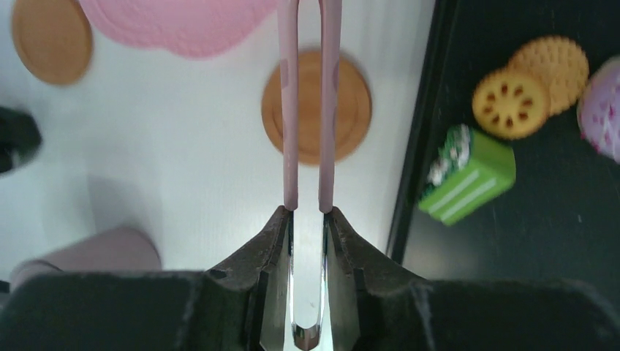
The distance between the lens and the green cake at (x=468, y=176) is 20.3 cm.
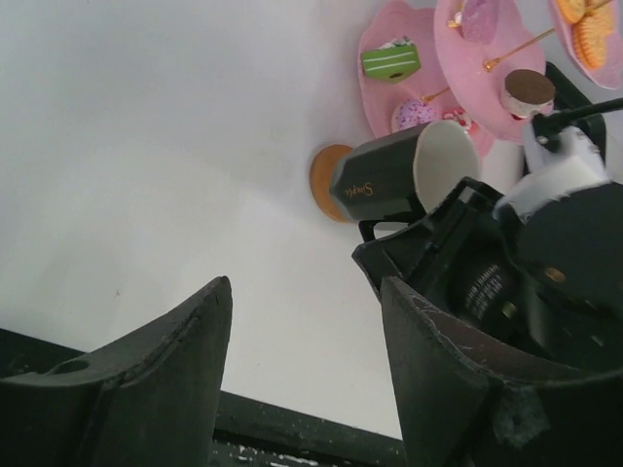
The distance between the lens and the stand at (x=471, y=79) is 46.3 cm.
